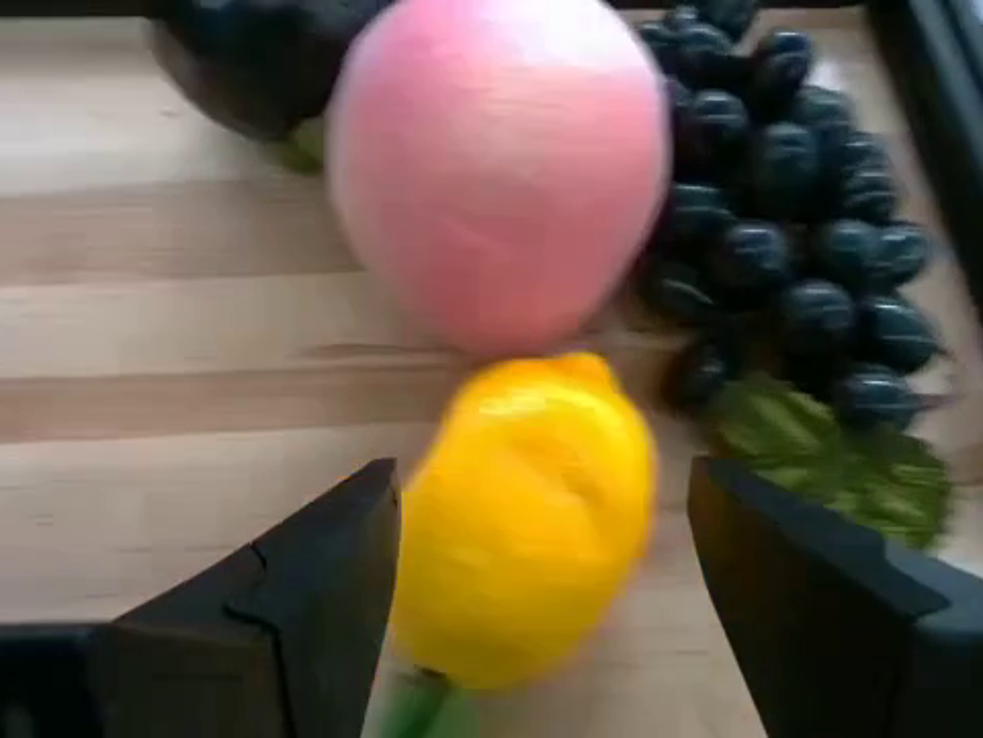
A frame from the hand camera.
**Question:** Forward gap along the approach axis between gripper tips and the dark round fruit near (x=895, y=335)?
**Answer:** 5.7cm.

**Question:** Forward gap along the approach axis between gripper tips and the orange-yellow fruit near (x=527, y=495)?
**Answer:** 0.8cm.

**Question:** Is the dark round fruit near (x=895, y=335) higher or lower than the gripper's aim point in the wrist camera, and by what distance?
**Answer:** 0.7cm up.

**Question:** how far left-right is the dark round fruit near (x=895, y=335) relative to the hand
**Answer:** 8.7cm right.

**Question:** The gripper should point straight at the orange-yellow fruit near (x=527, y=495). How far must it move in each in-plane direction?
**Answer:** 0.5cm left, then 0.7cm down.

